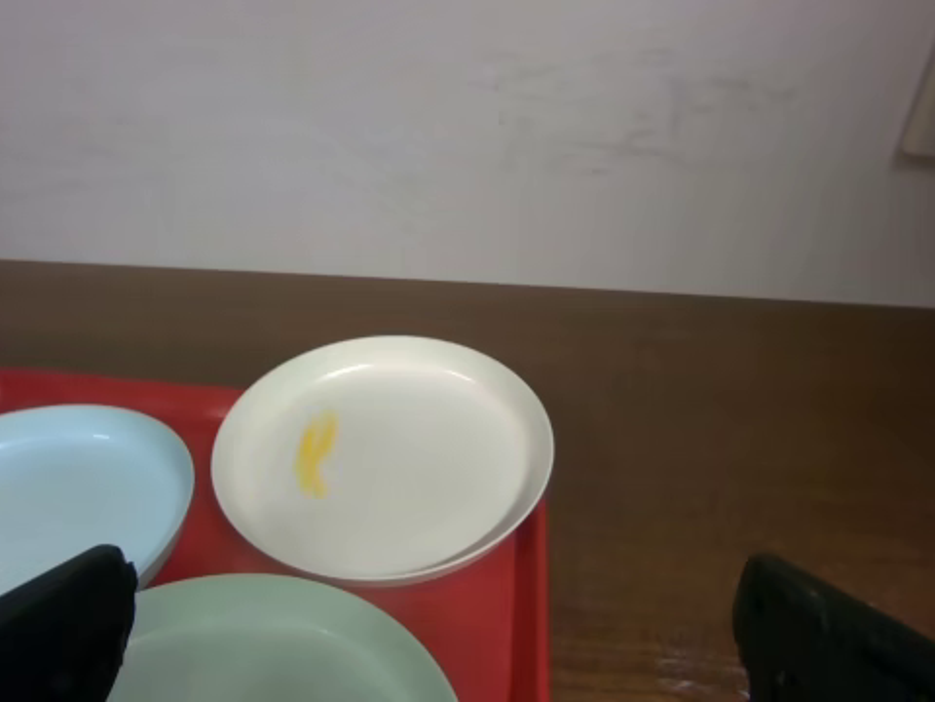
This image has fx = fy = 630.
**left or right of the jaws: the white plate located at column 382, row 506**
That's left.

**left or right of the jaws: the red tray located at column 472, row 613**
That's right.

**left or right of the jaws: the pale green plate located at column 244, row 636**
That's left.

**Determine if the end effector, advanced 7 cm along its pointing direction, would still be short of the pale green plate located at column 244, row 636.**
yes

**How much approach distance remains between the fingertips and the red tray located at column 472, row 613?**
Still 13.7 cm.

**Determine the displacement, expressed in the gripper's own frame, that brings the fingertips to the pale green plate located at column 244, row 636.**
The gripper should go 8.0 cm left, 15.1 cm down and 12.0 cm forward.

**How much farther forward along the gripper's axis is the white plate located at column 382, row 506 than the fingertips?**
That'd be 20.0 cm.

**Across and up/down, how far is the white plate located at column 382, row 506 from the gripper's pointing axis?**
In the gripper's own frame, pointing the fingers straight at the white plate located at column 382, row 506 calls for a shift of 2.7 cm left and 14.5 cm down.

